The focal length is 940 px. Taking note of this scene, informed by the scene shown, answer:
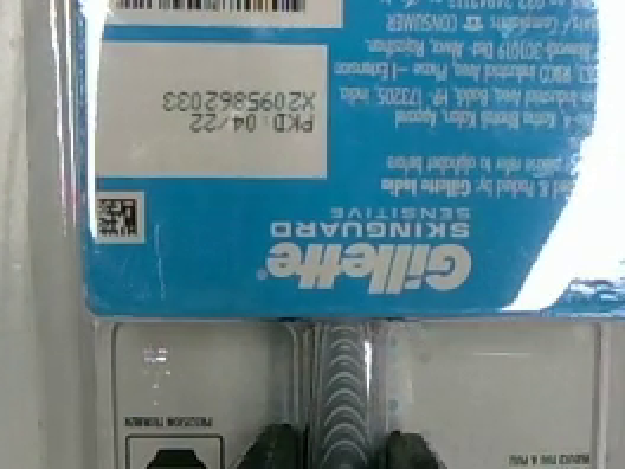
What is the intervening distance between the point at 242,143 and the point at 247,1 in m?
0.019

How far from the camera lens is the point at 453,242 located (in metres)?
0.130

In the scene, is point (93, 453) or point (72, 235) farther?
point (93, 453)

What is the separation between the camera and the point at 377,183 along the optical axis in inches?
5.09

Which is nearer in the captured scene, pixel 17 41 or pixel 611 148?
pixel 611 148

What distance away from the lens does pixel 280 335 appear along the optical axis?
14.5 centimetres

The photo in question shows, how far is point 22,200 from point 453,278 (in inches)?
3.27

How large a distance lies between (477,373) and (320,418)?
0.031m

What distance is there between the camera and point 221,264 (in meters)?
0.130

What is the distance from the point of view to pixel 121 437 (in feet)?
0.492

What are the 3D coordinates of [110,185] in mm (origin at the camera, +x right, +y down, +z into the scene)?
(-27, -6, 129)

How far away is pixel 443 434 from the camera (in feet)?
0.503

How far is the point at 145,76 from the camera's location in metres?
0.128

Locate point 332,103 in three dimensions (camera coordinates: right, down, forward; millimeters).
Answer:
(3, -18, 128)

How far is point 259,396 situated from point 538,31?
6.8 centimetres

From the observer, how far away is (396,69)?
0.128 meters

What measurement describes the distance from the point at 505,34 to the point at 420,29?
0.038 ft

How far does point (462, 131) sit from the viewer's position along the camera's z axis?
12.9 centimetres

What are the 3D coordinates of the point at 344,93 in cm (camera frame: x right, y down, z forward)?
(0.4, -1.9, 12.8)

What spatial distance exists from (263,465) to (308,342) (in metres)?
0.024
